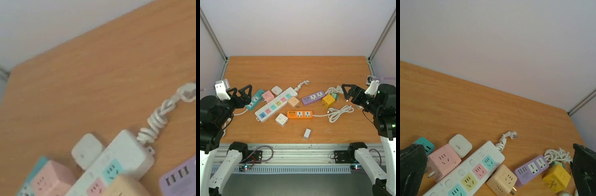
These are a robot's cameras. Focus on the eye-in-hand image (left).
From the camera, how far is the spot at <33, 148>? Maybe 77.4 cm.
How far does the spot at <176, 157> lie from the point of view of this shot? The depth is 50.7 cm.
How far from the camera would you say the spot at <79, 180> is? Somewhere near 58.4 cm.
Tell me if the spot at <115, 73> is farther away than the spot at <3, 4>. No
